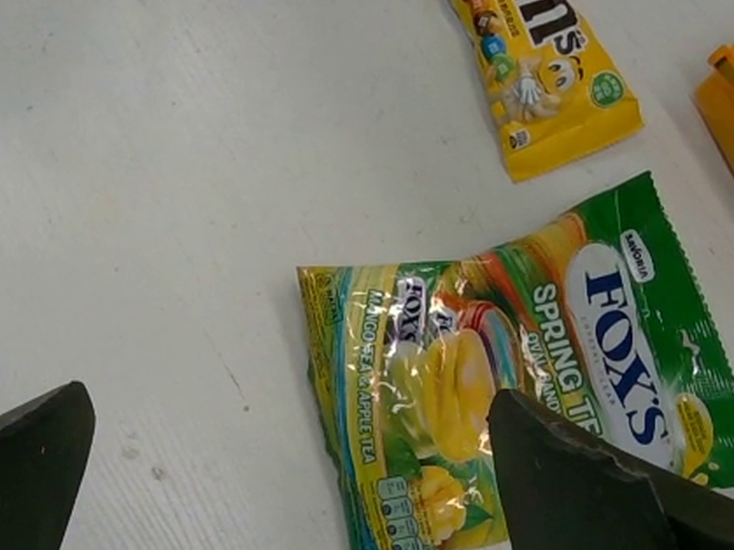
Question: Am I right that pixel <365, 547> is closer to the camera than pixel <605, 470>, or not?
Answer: Nope

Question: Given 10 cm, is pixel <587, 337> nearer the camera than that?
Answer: Nope

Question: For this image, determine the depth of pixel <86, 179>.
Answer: Measured from the camera, pixel <86, 179> is 32.5 cm away.

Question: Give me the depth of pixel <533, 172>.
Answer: Judging by eye, pixel <533, 172> is 33.1 cm from the camera.

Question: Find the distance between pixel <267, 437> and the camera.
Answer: Seen from the camera, pixel <267, 437> lies at a depth of 29.7 cm.

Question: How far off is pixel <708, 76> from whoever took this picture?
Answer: From the viewpoint of this photo, pixel <708, 76> is 31.8 cm away.

